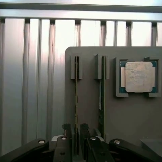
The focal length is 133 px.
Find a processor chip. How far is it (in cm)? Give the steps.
Position in the image: (137, 77)
Endpoints: (140, 61), (140, 92)
Span in pixels = 92 − 61 = 31 px
Physical span ≈ 4.4 cm
Depth = focal length × physical span ÷ span in pixels = 133 × 4.4 ÷ 31 = 18.9 cm
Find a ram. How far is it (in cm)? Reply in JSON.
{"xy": [76, 98], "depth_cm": 18.1}
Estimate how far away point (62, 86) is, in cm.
20.7
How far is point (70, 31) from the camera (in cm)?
20.8
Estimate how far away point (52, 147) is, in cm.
9.7
